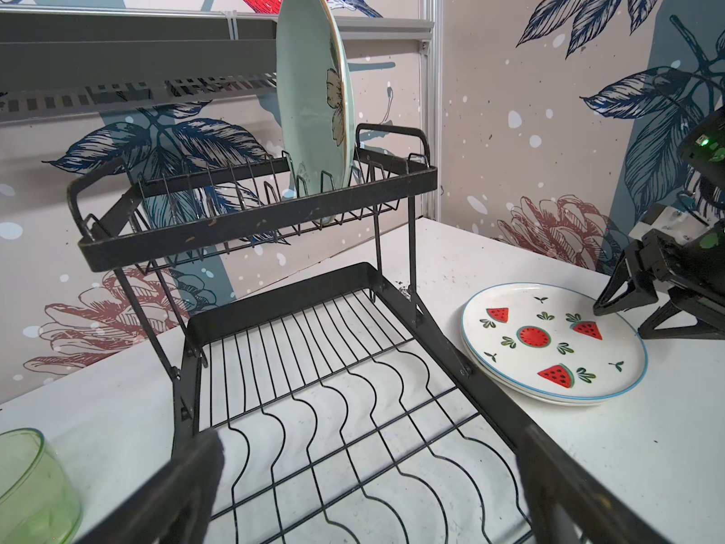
TCP delta to the green plate at x=315, y=108	1.9 in left, 3.2 in up and 11.0 in forward
the white plate at x=558, y=401 lateral offset	8.2 in right
fingertip plane to the white plate at x=558, y=401	6.5 in
